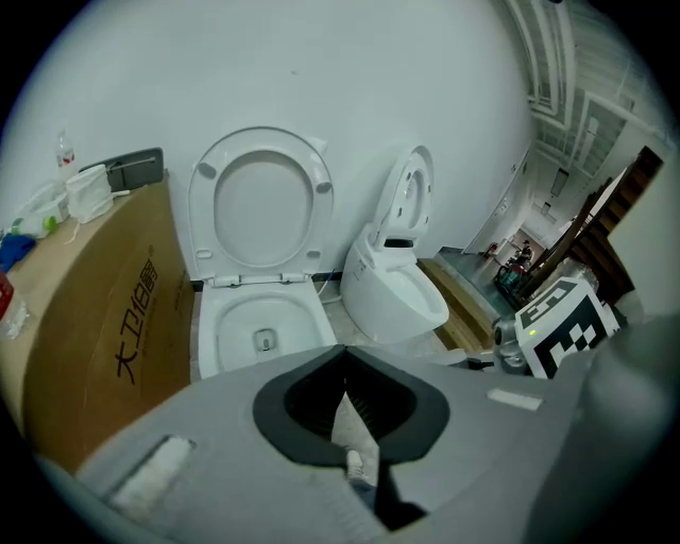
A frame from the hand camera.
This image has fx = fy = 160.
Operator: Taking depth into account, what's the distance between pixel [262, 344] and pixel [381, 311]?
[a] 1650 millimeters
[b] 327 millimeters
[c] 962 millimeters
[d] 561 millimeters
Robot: d
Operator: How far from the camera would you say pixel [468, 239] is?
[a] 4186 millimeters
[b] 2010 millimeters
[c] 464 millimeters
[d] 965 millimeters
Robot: b
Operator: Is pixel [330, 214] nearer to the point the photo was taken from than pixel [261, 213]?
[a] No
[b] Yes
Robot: a
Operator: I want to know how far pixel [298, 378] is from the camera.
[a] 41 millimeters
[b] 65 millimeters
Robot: b
